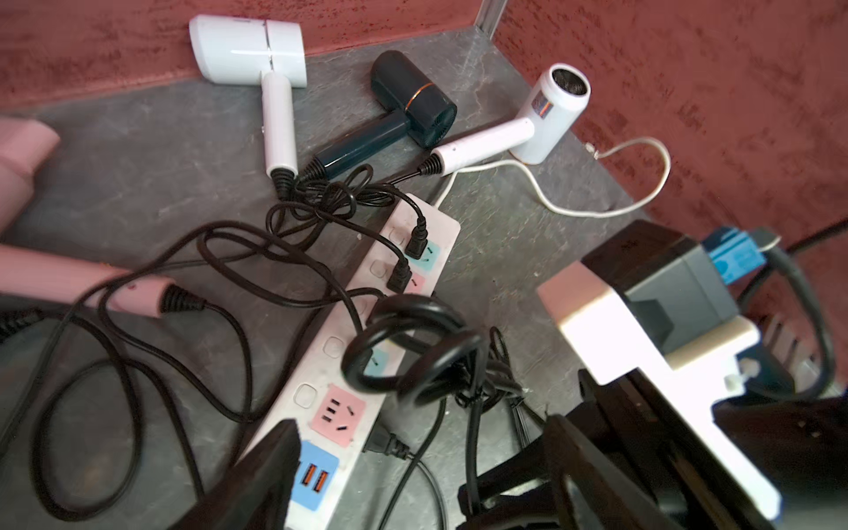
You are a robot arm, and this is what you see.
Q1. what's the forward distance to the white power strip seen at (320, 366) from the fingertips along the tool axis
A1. Roughly 12.8 centimetres.

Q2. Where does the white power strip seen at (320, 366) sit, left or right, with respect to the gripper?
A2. Left.

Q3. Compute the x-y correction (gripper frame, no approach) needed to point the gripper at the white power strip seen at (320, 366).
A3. Left by 8.6 centimetres, then down by 10.2 centimetres.

